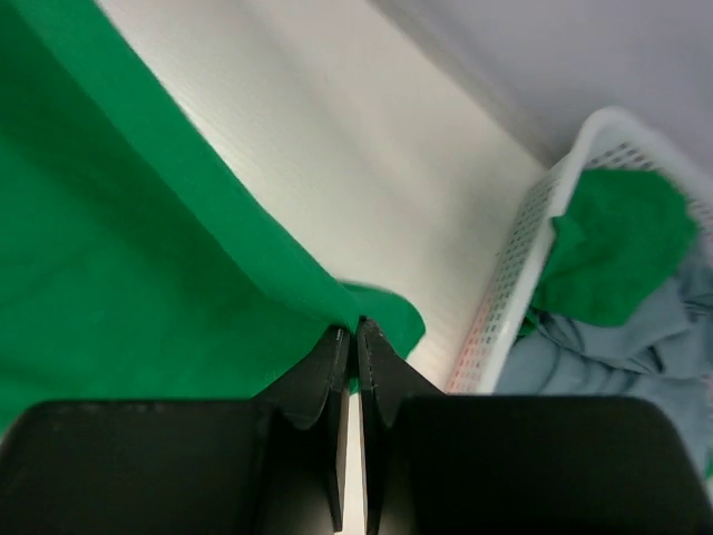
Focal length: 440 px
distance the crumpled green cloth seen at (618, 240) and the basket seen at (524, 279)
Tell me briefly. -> Just about 0.111m.
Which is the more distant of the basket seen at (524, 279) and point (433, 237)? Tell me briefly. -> That would be point (433, 237).
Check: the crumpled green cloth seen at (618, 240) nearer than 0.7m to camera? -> Yes
